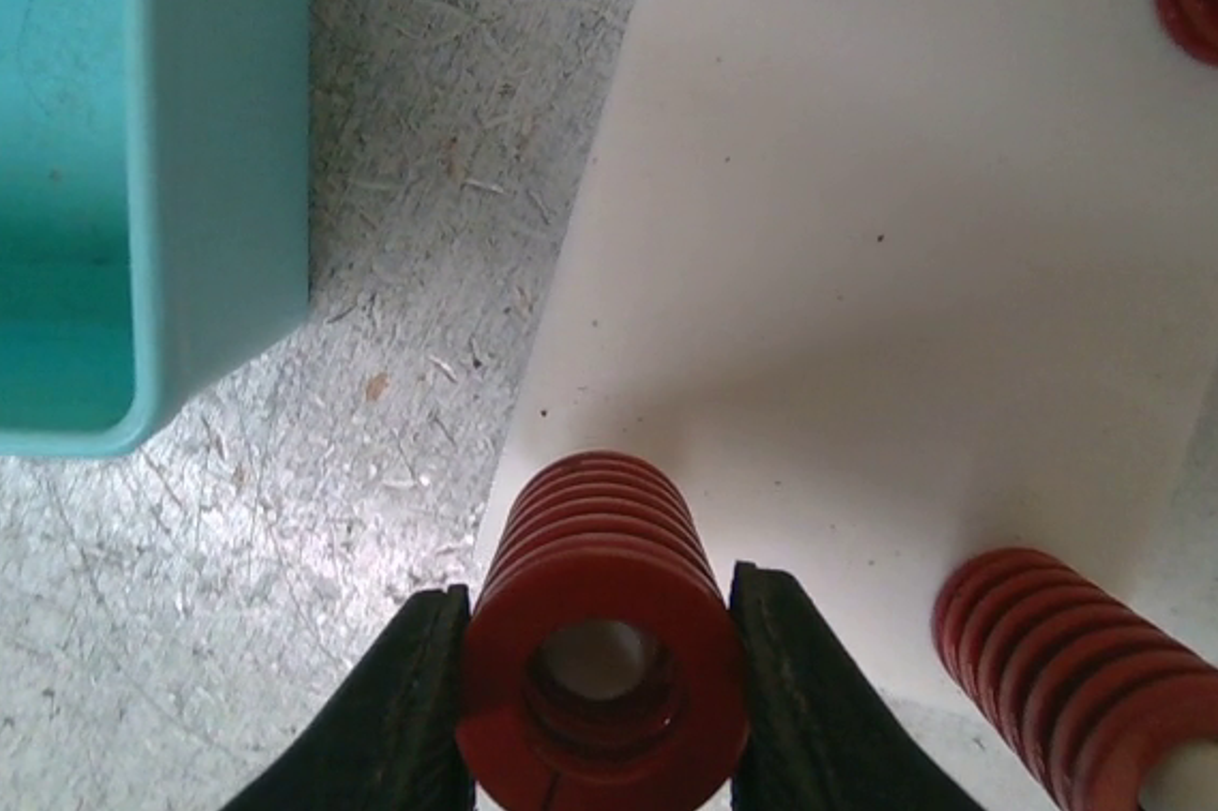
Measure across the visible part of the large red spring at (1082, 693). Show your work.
True span ≈ 2.8 cm
Edge pixels: (1015, 749), (1159, 631)
Apparent span = √((1159 - 1015)² + (749 - 631)²) = 186 px
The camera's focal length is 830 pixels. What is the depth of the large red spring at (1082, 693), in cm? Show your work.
Distance = focal length · true span / apparent span = 830 · 2.8 / 186 = 12.5 cm
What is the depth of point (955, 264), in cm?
16.1
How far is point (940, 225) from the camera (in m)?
0.16
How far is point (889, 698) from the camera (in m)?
0.17
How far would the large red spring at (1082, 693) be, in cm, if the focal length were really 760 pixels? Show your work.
Distance = focal length · true span / apparent span = 760 · 2.8 / 186 = 11.4 cm
